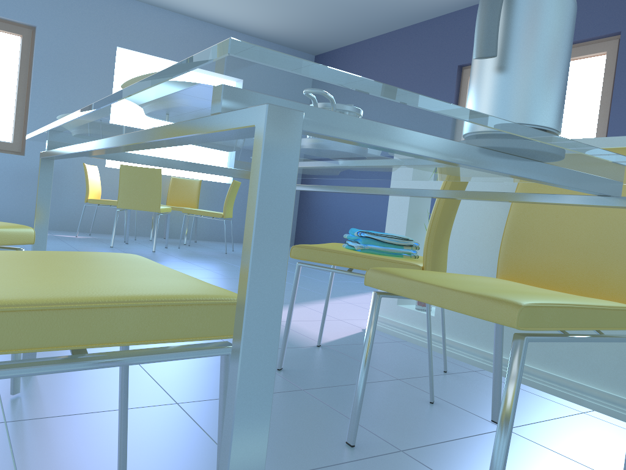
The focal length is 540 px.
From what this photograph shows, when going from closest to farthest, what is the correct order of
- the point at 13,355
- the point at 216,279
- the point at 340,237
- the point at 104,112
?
the point at 104,112, the point at 13,355, the point at 216,279, the point at 340,237

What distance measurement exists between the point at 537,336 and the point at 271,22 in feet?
18.9

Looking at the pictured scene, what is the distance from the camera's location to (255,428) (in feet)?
1.32

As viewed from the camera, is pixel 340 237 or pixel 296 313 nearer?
pixel 296 313

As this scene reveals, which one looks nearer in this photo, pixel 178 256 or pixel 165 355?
pixel 165 355

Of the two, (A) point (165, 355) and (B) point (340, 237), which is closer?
(A) point (165, 355)

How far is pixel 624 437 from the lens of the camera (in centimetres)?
138

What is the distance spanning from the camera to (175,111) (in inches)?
24.5

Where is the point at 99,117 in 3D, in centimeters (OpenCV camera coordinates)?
(-30, -16, 75)

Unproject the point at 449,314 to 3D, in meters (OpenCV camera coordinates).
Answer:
(0.52, 0.30, 2.06)

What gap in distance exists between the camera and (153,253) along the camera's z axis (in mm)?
4476

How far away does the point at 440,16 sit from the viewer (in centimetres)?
524

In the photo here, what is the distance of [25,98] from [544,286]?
18.0 ft

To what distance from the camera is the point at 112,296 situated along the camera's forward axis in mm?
515

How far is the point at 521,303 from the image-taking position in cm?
82

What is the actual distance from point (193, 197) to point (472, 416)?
497 cm

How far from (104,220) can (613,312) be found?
557 centimetres

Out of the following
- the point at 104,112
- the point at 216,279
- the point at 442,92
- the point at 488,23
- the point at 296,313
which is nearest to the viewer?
the point at 488,23

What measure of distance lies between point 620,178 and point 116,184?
5.67 m

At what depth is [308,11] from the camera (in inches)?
217

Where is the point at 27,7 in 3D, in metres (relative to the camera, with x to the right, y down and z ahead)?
(-2.74, -2.19, 5.21)

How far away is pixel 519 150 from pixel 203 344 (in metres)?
0.42

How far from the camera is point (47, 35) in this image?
5.33 meters
